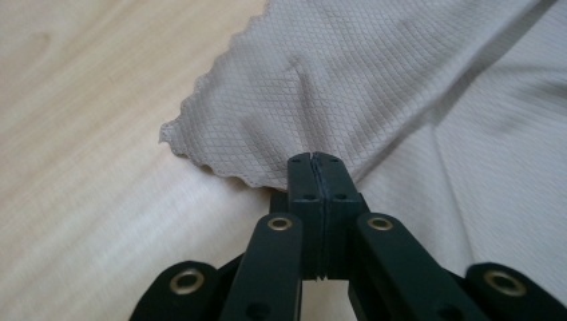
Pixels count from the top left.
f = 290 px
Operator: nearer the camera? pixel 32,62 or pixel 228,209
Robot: pixel 228,209
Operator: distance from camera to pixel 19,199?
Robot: 0.124 m
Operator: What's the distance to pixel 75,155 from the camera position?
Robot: 0.130 m
